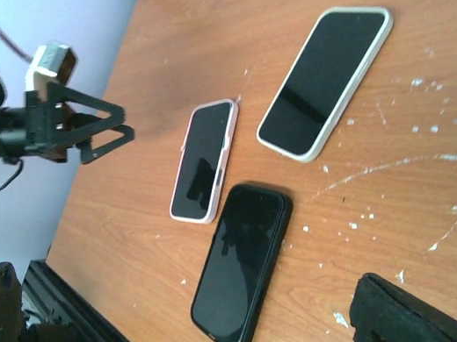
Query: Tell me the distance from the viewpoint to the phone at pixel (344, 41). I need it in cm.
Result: 31.5
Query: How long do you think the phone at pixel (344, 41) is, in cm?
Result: 15.2
